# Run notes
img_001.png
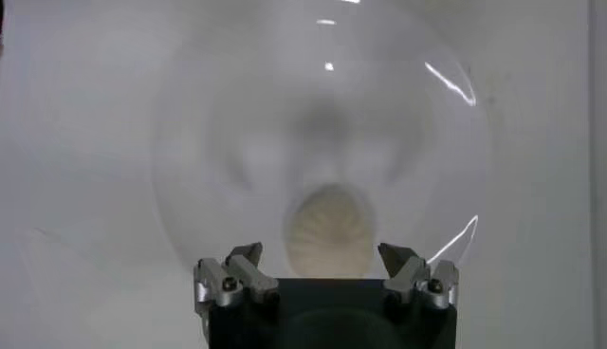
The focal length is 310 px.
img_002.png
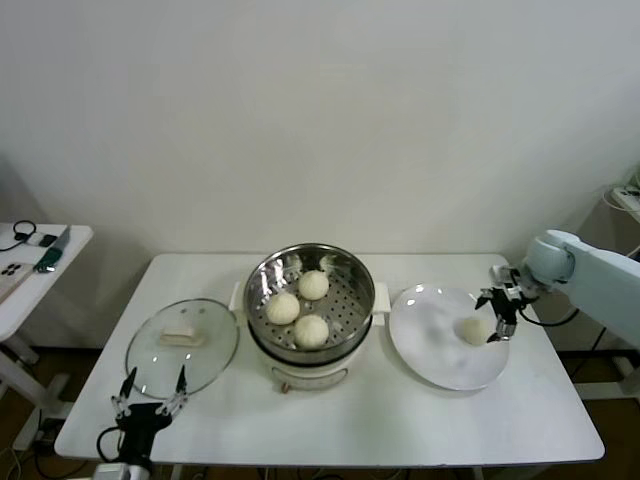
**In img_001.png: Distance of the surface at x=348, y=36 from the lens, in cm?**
30.0cm

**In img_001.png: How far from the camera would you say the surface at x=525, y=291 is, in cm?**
32.9cm

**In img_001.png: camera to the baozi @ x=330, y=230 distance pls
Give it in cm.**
29.9cm

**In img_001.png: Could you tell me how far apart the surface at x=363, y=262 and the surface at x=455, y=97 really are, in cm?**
18.8cm

